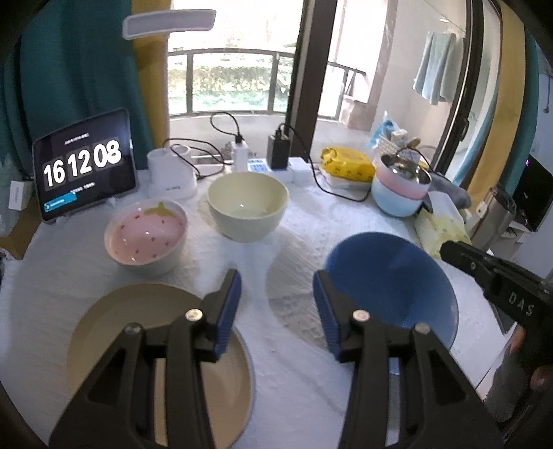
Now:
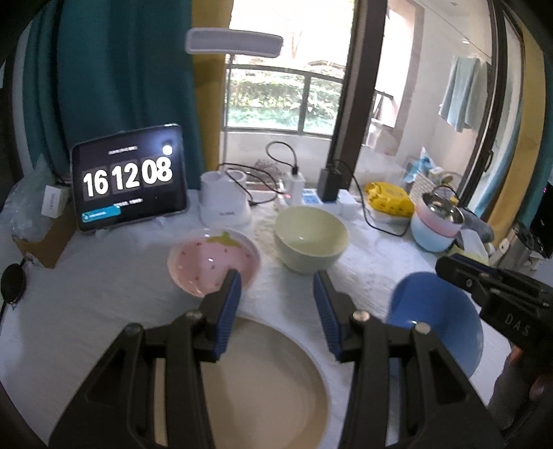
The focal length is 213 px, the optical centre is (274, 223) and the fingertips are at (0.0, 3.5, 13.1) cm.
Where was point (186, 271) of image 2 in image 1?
[125, 245]
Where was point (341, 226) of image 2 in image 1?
[281, 188]
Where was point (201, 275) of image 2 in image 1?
[141, 248]
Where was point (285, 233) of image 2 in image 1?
[219, 200]
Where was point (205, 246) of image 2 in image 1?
[144, 218]
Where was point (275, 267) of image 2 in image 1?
[214, 236]
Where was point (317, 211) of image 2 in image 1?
[255, 176]
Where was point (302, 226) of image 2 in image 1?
[239, 192]
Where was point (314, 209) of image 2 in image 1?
[253, 174]
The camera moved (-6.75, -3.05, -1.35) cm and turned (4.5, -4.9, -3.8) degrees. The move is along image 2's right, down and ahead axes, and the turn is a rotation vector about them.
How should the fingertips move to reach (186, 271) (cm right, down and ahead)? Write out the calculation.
Match in image 1: (125, 245)
Lens distortion: too large to triangulate
Depth by eye ≈ 27.1 cm
Right of the camera ≈ -12.2 cm
Down from the camera ≈ 6.8 cm
From the fingertips = (right, down, depth) - fingertips = (-12.2, 6.8, 27.1) - (0.0, 3.5, 13.1) = (-12.2, 3.3, 14.0) cm
Is that point where the fingertips would close? no
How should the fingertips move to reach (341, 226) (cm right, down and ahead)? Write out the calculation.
Match in image 1: (281, 188)
Lens distortion: too large to triangulate
Depth by eye ≈ 33.6 cm
Right of the camera ≈ 11.0 cm
Down from the camera ≈ 0.6 cm
From the fingertips = (right, down, depth) - fingertips = (11.0, 0.6, 33.6) - (0.0, 3.5, 13.1) = (11.0, -2.9, 20.5) cm
Is that point where the fingertips would close? no
